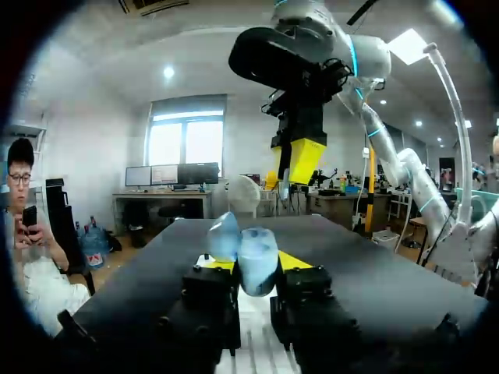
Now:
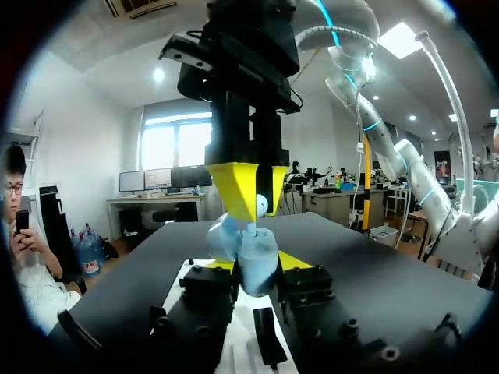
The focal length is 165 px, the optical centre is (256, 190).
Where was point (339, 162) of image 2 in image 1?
[345, 165]
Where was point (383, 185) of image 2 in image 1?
[387, 189]
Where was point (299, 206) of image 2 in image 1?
[303, 207]
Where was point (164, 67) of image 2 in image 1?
[174, 65]
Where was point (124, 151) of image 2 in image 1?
[131, 146]
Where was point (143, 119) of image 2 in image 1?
[151, 115]
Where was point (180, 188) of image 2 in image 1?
[186, 184]
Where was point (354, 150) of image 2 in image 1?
[360, 155]
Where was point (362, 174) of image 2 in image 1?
[367, 177]
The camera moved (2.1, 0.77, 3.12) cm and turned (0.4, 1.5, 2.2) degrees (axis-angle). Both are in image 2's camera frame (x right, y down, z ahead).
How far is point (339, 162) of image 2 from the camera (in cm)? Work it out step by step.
In image 1: (345, 165)
Lens distortion: too large to triangulate
Estimated depth ≈ 285.9 cm
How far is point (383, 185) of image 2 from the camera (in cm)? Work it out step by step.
In image 1: (387, 189)
Lens distortion: too large to triangulate
Estimated depth ≈ 168.4 cm
